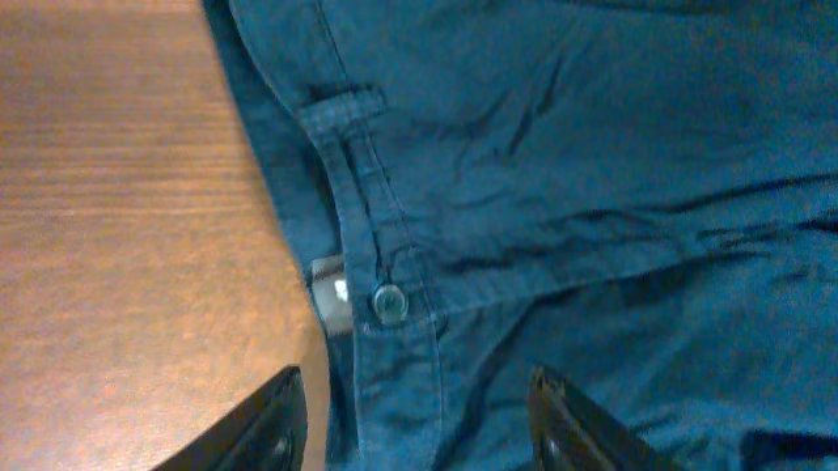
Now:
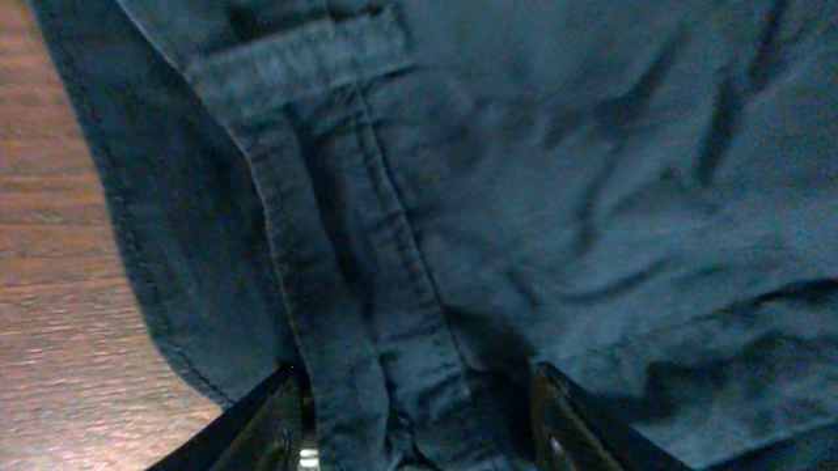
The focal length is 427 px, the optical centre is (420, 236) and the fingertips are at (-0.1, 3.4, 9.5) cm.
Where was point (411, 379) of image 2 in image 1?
[386, 245]
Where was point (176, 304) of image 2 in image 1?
[293, 219]
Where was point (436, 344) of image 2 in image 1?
[397, 229]
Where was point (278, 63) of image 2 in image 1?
[331, 109]
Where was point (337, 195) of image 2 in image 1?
[354, 162]
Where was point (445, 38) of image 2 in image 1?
[400, 98]
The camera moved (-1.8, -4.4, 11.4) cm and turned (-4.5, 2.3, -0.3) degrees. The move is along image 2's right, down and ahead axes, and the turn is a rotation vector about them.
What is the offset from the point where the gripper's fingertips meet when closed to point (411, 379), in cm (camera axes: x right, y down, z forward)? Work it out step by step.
Match in image 1: (386, 245)
Lens distortion: small
With the camera's turn undone = (386, 245) rotated by (4.5, -2.3, 0.3) degrees = (369, 211)
Parallax in y = 211 − 379 = -168 px
Pixels from centre = 211 − 236 = -25 px
Depth = (focal length × move down − pixels from centre × move ahead) ÷ parallax = (427 × (-4.4) − (-25) × 11.4) ÷ (-168) = (-1878.8 − (-285)) ÷ (-168) = -1593.8 ÷ (-168) = 9.5 cm
Right of the camera = (x − centre x) × depth ÷ focal length = (411 − 420) × 9.5 ÷ 427 = -0.2 cm
Down from the camera = (y − centre y) × depth ÷ focal length = (379 − 236) × 9.5 ÷ 427 = 3.2 cm
From the fingertips = (right, down, depth) − fingertips = (-0.2, 3.2, 9.5) − (-0.1, 3.4, 9.5) = (-0.1, -0.2, 0.0) cm
Would the fingertips close on that exact spot? yes
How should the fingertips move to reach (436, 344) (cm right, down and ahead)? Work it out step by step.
Match in image 1: (397, 229)
Lens distortion: small
With the camera's turn undone = (397, 229) rotated by (4.5, -2.3, 0.3) degrees = (380, 195)
Parallax in y = 195 − 344 = -149 px
Pixels from centre = 195 − 236 = -41 px
Depth = (focal length × move down − pixels from centre × move ahead) ÷ parallax = (427 × (-4.4) − (-41) × 11.4) ÷ (-149) = (-1878.8 − (-467.4)) ÷ (-149) = -1411.4 ÷ (-149) = 9.5 cm
Right of the camera = (x − centre x) × depth ÷ focal length = (436 − 420) × 9.5 ÷ 427 = 0.4 cm
Down from the camera = (y − centre y) × depth ÷ focal length = (344 − 236) × 9.5 ÷ 427 = 2.4 cm
From the fingertips = (right, down, depth) − fingertips = (0.4, 2.4, 9.5) − (-0.1, 3.4, 9.5) = (0.5, -1.0, 0.0) cm
Would the fingertips close on that exact spot? yes
